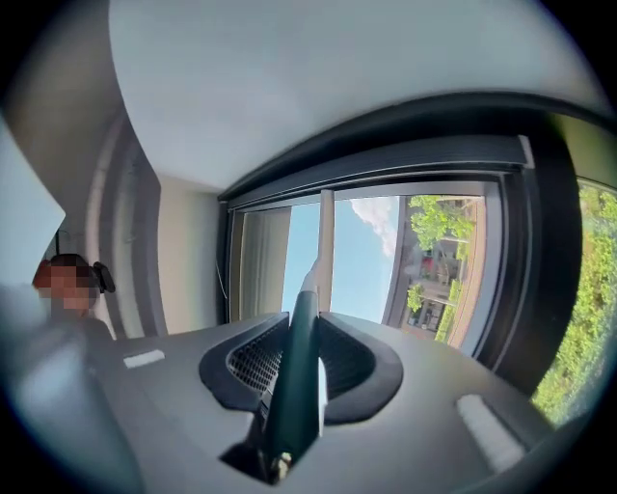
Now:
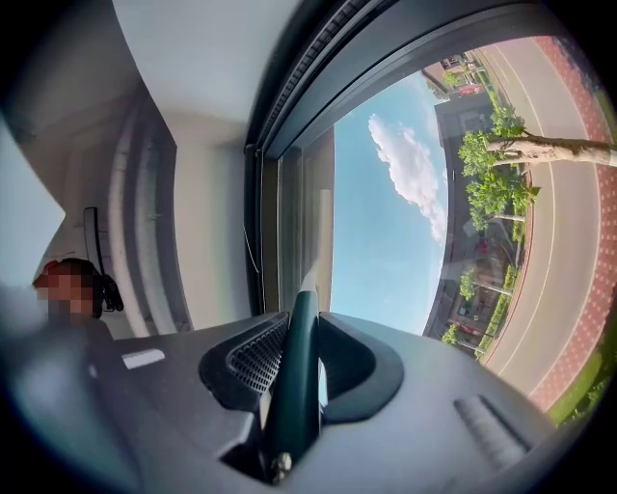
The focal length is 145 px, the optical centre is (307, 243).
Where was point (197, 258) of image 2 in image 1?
[175, 284]
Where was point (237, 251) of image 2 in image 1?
[208, 279]
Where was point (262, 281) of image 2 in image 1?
[229, 305]
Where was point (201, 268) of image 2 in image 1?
[178, 292]
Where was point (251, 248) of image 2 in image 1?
[221, 279]
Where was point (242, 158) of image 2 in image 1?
[216, 206]
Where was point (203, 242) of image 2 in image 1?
[181, 272]
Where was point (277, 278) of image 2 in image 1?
[239, 301]
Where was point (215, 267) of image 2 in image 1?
[190, 291]
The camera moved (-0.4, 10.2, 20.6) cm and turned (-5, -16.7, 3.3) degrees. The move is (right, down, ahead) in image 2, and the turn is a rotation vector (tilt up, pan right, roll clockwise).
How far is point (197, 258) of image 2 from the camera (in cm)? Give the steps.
Match in image 1: (175, 284)
Lens distortion: too large to triangulate
Depth ~ 44.3 cm
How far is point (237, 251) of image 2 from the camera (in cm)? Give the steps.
Match in image 1: (208, 279)
Lens distortion: too large to triangulate
Depth ~ 51.1 cm
